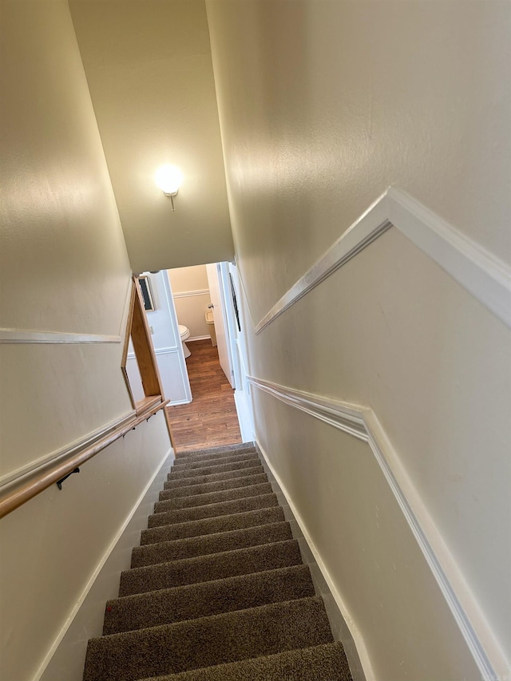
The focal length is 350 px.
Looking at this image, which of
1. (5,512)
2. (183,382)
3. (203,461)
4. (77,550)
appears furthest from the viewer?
(183,382)

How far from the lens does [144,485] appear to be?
262 centimetres

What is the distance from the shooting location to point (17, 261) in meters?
1.39

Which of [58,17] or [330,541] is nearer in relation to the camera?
[330,541]

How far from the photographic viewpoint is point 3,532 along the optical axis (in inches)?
41.3

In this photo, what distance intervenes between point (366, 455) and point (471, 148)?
0.68 metres

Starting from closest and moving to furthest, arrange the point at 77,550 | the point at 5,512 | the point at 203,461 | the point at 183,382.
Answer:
the point at 5,512, the point at 77,550, the point at 203,461, the point at 183,382

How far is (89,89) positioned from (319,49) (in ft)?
10.2

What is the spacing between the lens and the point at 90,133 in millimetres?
2848

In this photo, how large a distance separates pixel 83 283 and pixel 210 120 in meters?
2.15

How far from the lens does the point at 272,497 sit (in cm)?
247

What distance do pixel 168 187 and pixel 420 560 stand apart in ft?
11.7

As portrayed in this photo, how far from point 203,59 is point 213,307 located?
15.4 feet

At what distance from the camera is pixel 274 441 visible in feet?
8.38

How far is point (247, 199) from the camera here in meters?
2.28

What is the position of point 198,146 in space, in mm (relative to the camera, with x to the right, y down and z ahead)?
(-548, -1863, 3387)

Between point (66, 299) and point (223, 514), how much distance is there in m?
1.69

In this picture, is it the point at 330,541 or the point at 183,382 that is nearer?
the point at 330,541

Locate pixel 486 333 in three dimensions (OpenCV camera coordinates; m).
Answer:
(0.28, -0.01, 0.43)

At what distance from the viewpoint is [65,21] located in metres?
2.61

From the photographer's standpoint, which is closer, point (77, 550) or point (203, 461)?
point (77, 550)

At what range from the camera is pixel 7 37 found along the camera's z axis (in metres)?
1.62

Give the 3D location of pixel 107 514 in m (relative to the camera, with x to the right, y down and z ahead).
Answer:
(-0.78, 0.92, 1.85)
